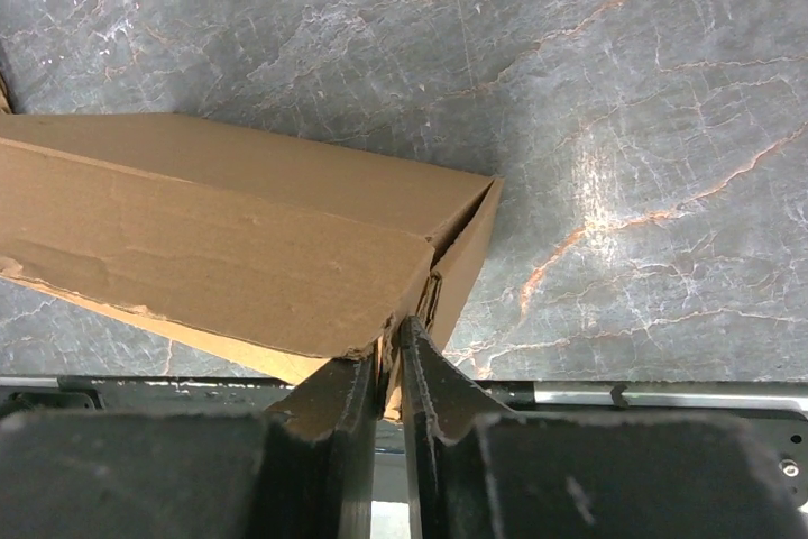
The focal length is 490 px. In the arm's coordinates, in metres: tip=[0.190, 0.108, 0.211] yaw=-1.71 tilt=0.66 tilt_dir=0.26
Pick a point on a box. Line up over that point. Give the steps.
Box: pixel (255, 241)
Going straight down, the gripper lands at: (388, 325)
Error right in the picture ≈ -0.049 m
Error up in the picture ≈ 0.022 m
Picture right, in the arm's axes = (cos(yaw), sin(yaw)) = (cos(-1.71), sin(-1.71)) = (-0.139, -0.990)
Picture up, in the arm's axes = (-sin(yaw), cos(yaw)) = (0.990, -0.139)
Move = error right · picture right + error up · picture up = -0.049 · (-0.139, -0.990) + 0.022 · (0.990, -0.139) = (0.029, 0.045) m
Target = tip + move = (0.190, 0.108) + (0.029, 0.045) = (0.219, 0.153) m
Distance to move = √(0.029² + 0.045²) = 0.054 m
Lined up before the move (within 0.02 m)? 0.054 ≥ 0.02, so no
